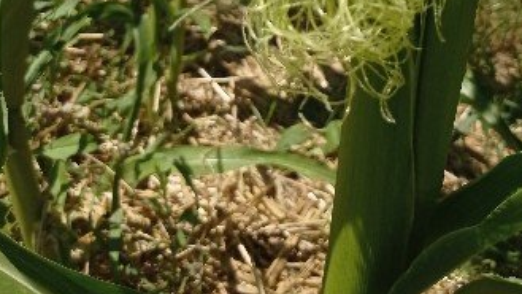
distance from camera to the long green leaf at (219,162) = 93cm.
